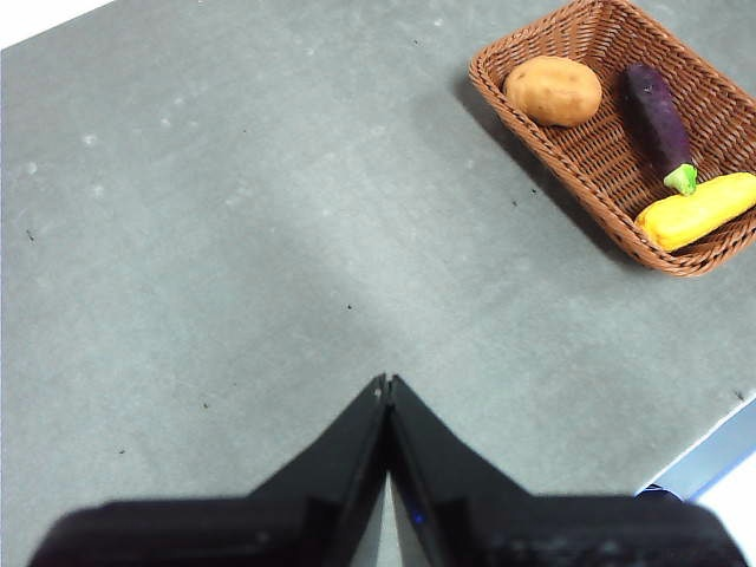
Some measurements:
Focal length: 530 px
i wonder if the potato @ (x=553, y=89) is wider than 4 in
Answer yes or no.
No
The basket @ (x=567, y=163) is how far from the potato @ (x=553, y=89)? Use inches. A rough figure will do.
About 3 in
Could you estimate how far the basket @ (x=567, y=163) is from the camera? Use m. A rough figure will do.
About 0.47 m
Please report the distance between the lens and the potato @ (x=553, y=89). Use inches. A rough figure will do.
About 20 in
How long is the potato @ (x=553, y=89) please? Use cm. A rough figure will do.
About 9 cm
